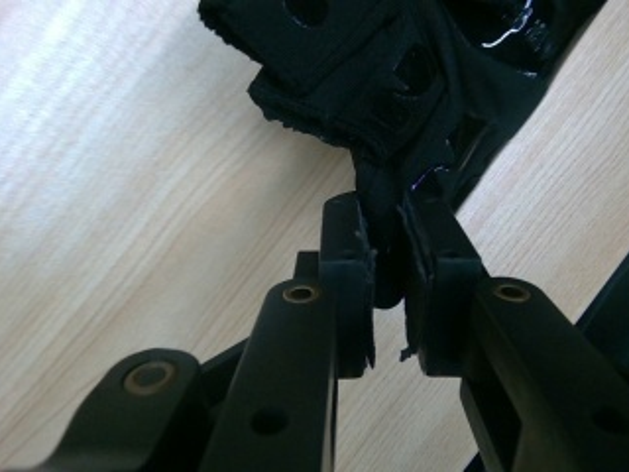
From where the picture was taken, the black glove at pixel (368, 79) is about 9.5 centimeters away.
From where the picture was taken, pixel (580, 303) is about 15.5 centimeters away.
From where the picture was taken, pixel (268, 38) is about 9.3 centimeters away.
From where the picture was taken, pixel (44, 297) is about 13.7 centimeters away.
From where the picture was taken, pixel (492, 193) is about 14.6 centimeters away.
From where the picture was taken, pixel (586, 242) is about 15.2 centimeters away.
